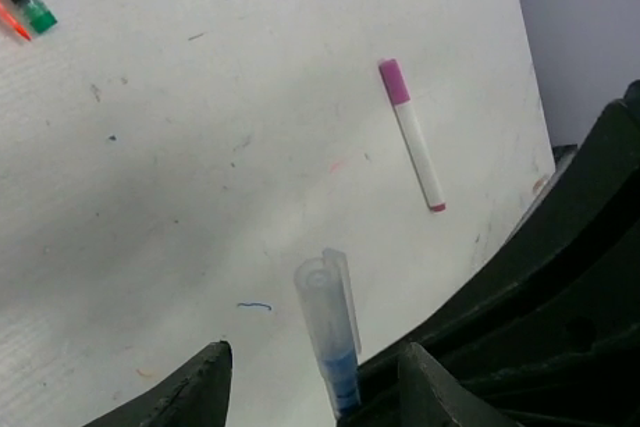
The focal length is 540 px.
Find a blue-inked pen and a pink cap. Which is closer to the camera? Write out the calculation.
Blue-inked pen: pixel (320, 317), depth ≈ 13.5 cm
Pink cap: pixel (391, 75), depth ≈ 38.3 cm
Comparison: 13.5 < 38.3
Closer to the camera: blue-inked pen
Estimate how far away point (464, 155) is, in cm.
47.3
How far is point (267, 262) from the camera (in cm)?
31.1
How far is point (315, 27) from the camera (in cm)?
33.5
